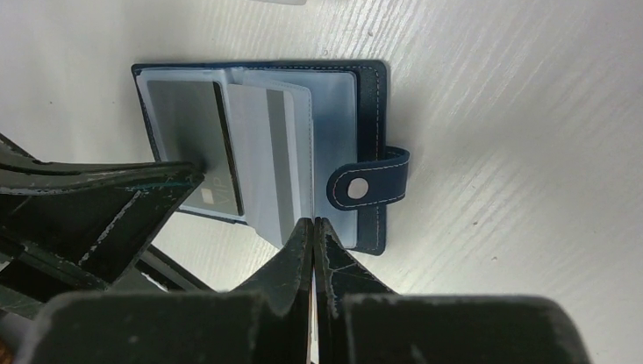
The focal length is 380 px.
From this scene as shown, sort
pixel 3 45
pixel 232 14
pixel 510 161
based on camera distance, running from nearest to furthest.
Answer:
pixel 510 161 → pixel 232 14 → pixel 3 45

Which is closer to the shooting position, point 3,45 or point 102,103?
point 102,103

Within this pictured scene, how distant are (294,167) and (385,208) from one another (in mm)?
52

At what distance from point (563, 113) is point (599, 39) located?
0.090ft

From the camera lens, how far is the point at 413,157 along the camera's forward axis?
0.182 m

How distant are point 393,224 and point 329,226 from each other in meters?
0.078

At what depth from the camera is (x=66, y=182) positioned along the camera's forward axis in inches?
7.22

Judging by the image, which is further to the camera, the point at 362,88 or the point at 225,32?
the point at 225,32

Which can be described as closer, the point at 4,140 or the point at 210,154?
the point at 210,154

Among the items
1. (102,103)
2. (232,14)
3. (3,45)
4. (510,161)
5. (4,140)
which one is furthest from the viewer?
(4,140)

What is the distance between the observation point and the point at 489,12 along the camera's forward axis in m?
0.144

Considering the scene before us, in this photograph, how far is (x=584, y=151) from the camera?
0.150 metres

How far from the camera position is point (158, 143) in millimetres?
242

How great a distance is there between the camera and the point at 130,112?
255 mm

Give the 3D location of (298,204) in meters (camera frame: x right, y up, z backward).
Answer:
(-0.012, -0.012, -0.191)

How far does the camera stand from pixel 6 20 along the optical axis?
0.892 feet

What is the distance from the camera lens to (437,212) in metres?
0.188

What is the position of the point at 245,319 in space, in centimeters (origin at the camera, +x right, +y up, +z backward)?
(-0.7, -1.2, -3.3)

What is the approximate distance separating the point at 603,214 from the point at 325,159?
12.1cm

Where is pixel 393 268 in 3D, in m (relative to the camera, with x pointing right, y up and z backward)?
(0.041, -0.049, -0.214)

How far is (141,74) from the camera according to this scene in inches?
8.79

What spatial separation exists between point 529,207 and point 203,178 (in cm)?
17.7

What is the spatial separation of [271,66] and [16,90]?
253 millimetres
